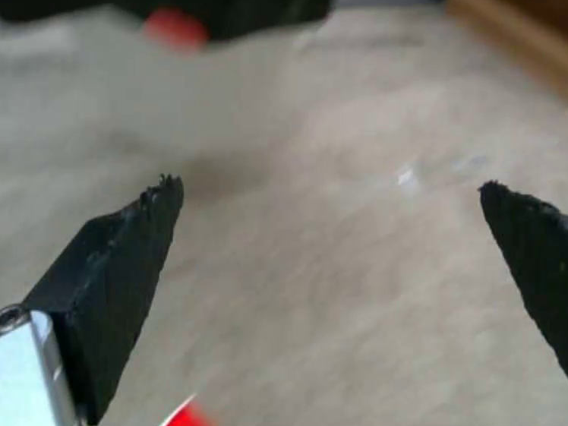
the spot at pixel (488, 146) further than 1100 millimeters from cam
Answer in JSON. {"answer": false}
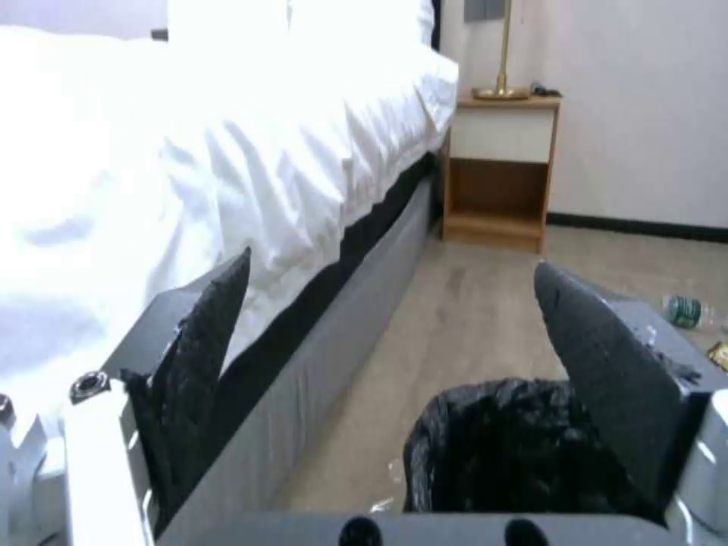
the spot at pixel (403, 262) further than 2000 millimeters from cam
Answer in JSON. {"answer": false}
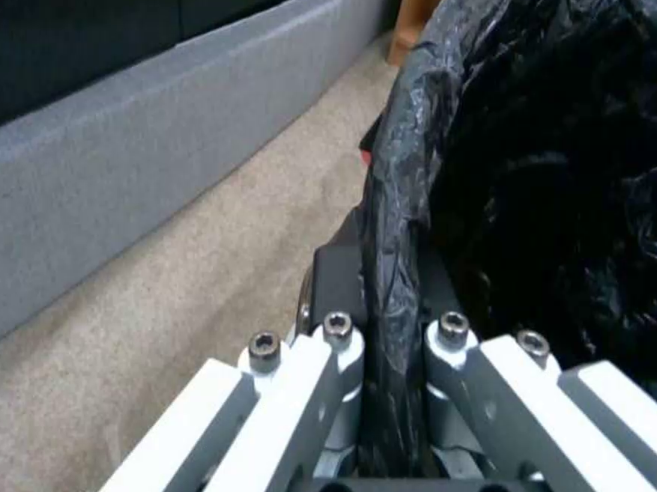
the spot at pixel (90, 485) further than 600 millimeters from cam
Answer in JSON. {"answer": false}
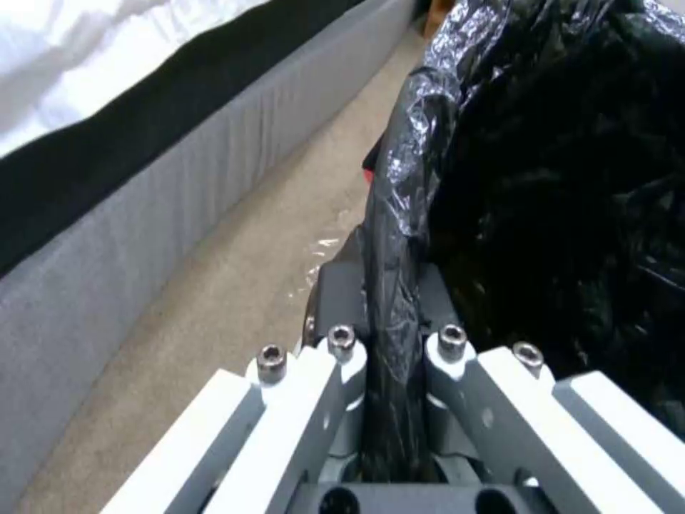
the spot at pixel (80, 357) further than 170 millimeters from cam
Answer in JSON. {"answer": true}
